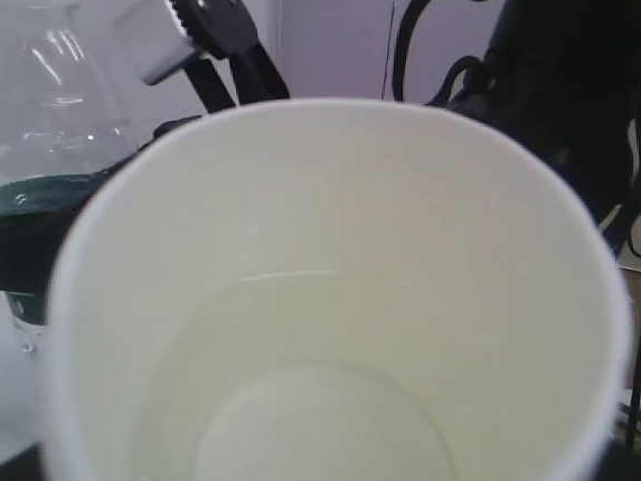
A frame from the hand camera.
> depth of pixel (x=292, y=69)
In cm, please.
200 cm.
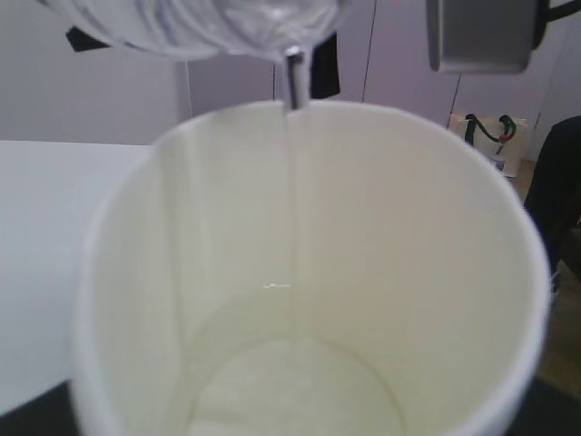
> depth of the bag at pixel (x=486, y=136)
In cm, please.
207 cm.
